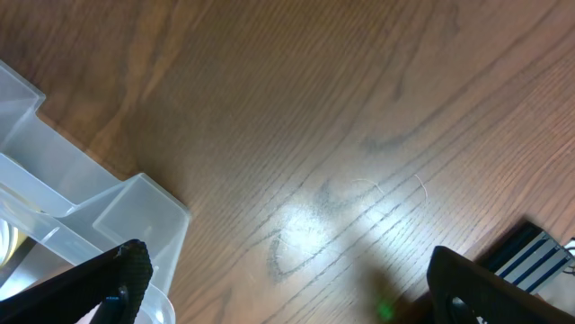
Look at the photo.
* **the container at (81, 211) left-right relation to gripper:** left
* **the container offset from fingertips along pointing direction:** 16.3 cm
